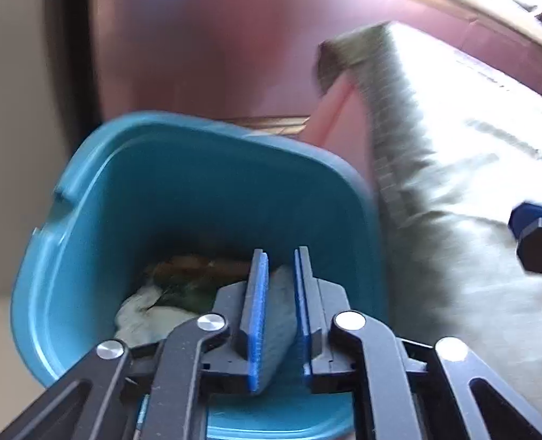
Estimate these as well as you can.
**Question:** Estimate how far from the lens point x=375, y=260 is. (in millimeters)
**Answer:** 200 mm.

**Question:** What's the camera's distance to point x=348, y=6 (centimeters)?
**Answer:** 44.0 cm.

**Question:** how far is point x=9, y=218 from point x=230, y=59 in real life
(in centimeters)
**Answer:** 46.9 cm.

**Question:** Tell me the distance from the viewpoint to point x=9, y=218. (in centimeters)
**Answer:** 44.9 cm.

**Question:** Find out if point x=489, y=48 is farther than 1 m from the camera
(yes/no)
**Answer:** No.

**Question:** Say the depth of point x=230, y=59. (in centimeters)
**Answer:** 47.0 cm.

